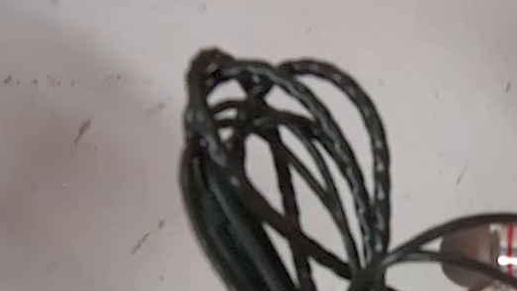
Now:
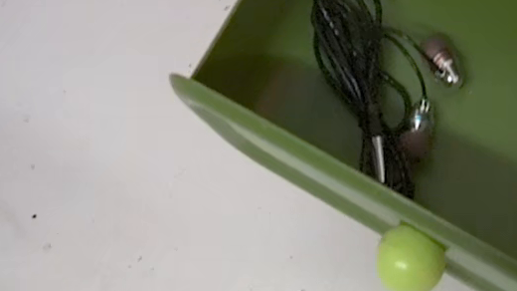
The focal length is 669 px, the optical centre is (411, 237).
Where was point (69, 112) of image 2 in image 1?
out of view
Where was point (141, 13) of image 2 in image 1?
out of view
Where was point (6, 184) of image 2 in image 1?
out of view
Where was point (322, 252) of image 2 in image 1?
out of view
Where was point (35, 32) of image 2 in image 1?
out of view
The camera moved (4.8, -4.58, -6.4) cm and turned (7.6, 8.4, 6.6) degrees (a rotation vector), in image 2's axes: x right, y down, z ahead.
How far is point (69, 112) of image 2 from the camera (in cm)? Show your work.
Match in image 1: out of view, so can't triangulate
Depth: about 37.1 cm
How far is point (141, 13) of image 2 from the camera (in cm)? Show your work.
Match in image 1: out of view, so can't triangulate
Depth: about 39.0 cm
